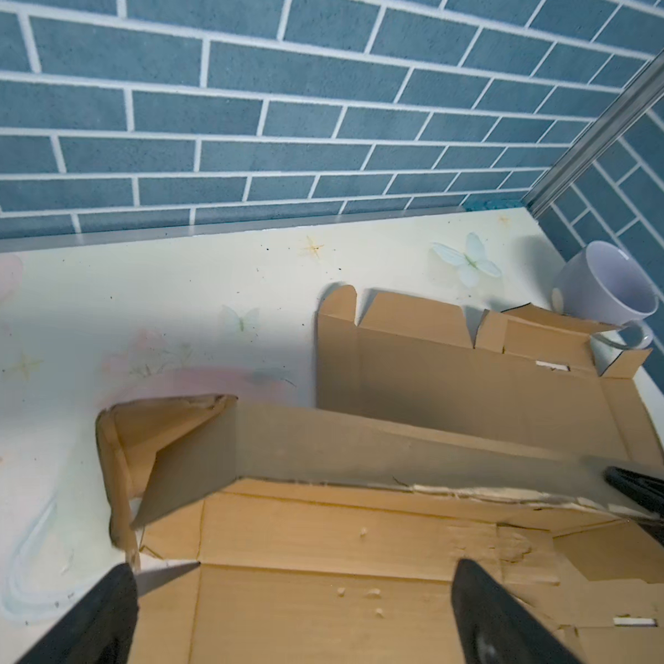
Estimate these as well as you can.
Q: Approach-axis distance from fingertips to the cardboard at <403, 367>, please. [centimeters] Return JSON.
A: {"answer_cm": 31.8}
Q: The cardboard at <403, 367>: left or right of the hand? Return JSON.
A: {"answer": "right"}
